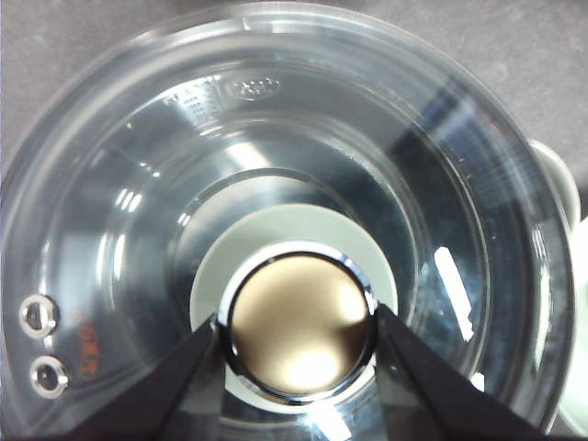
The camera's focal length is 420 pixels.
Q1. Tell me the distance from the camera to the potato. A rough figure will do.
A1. The camera can't see the potato from here.

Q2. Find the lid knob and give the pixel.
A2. (299, 325)

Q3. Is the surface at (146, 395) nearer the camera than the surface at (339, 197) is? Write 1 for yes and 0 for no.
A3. 1

